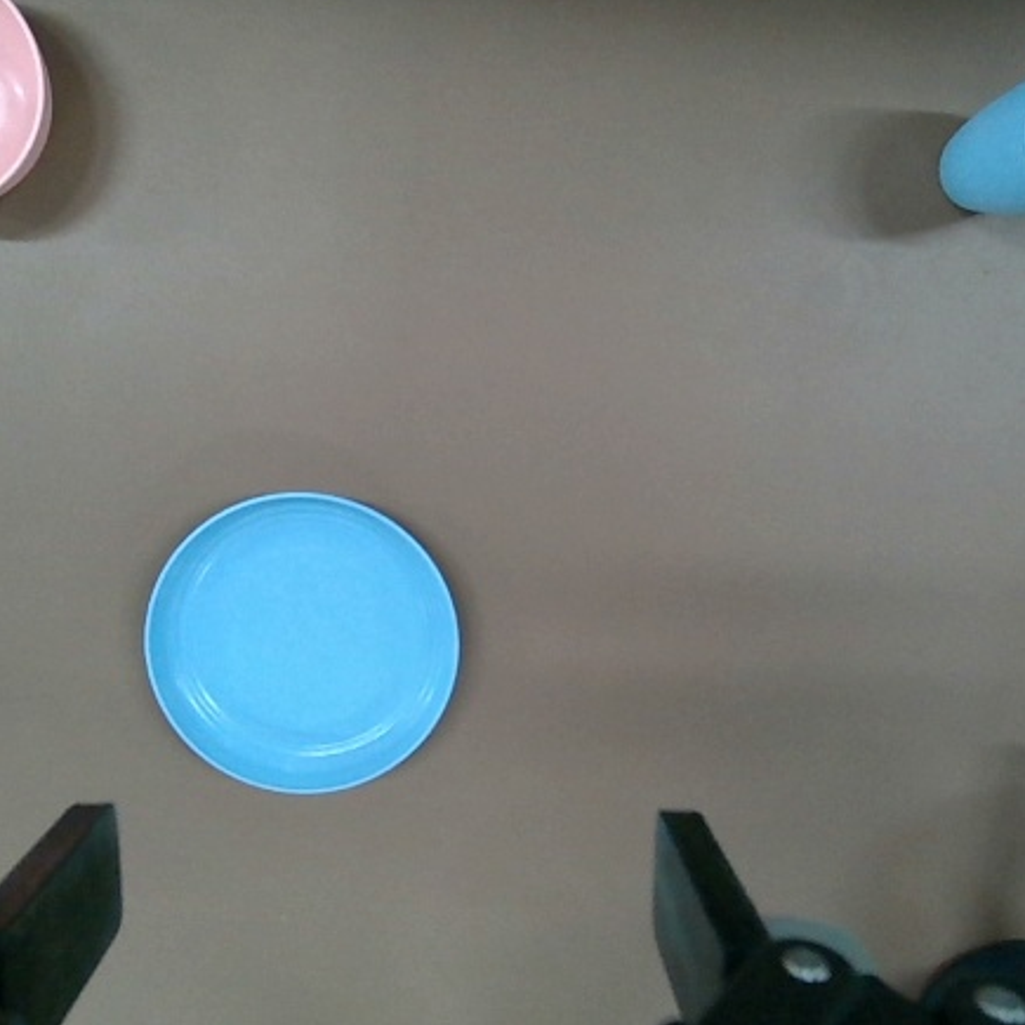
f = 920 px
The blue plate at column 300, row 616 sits 23.5 inches from the camera.
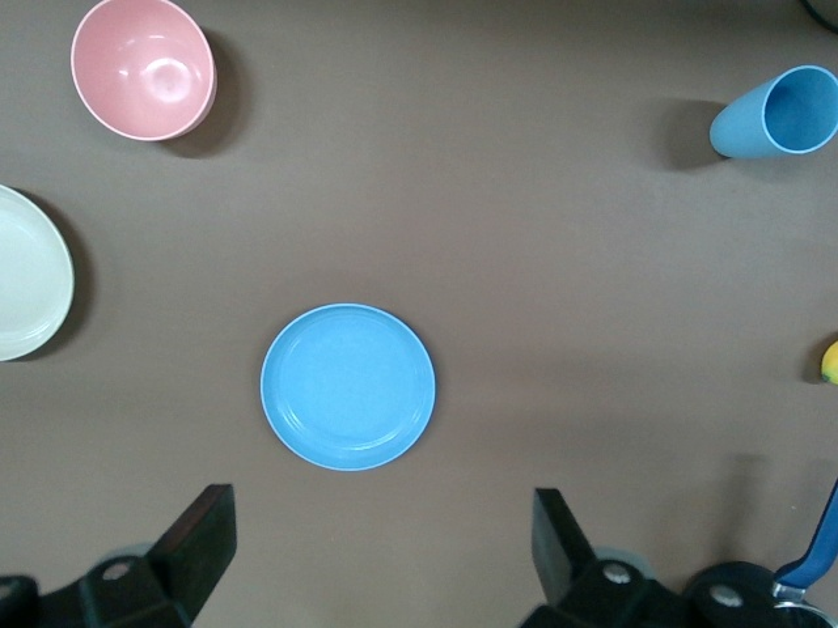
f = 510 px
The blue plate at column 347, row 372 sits 23.5 inches from the camera.
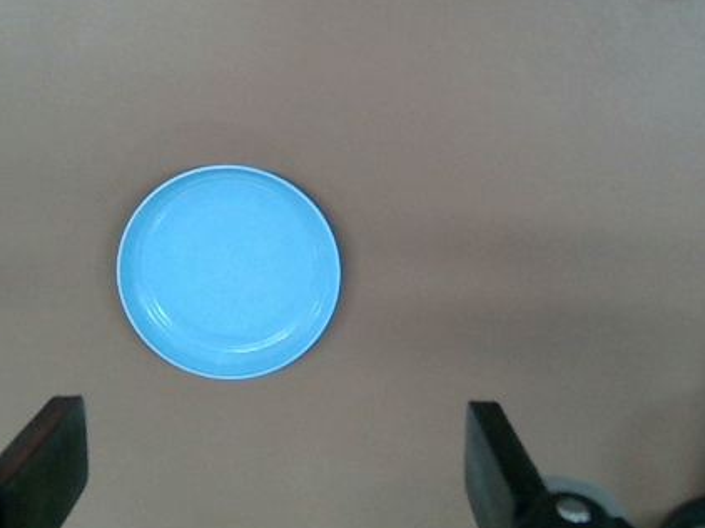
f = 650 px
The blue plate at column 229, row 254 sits 23.4 inches from the camera.
